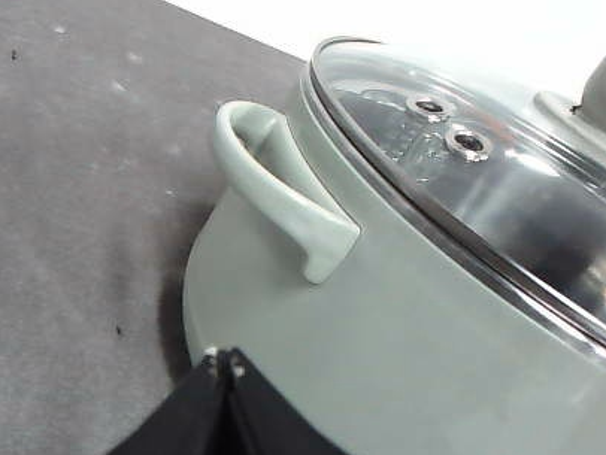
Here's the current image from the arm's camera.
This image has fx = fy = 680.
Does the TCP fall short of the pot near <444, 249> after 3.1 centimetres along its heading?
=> yep
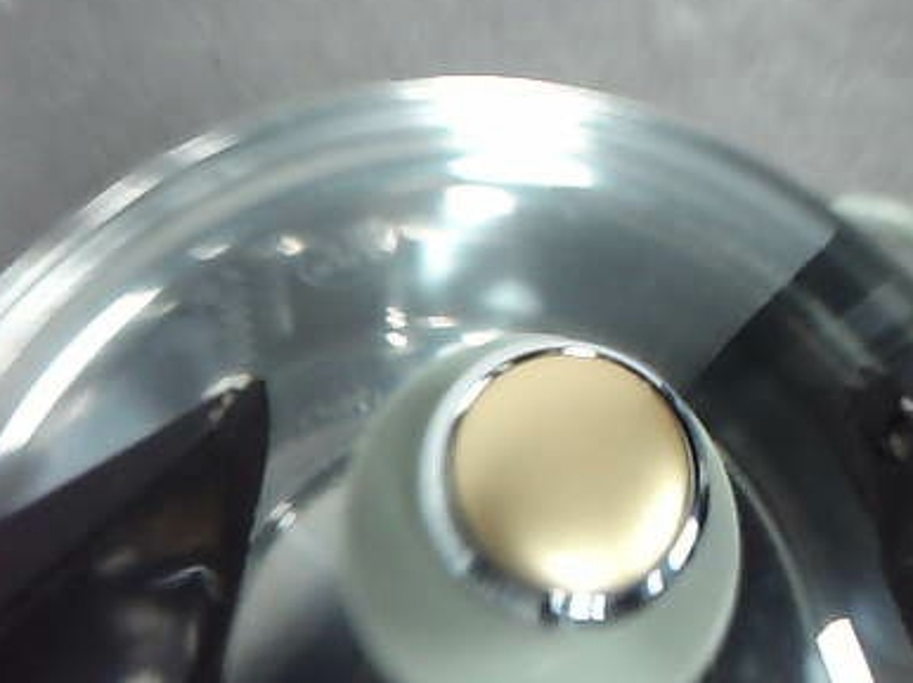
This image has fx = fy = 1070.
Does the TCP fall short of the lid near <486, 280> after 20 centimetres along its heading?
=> nope
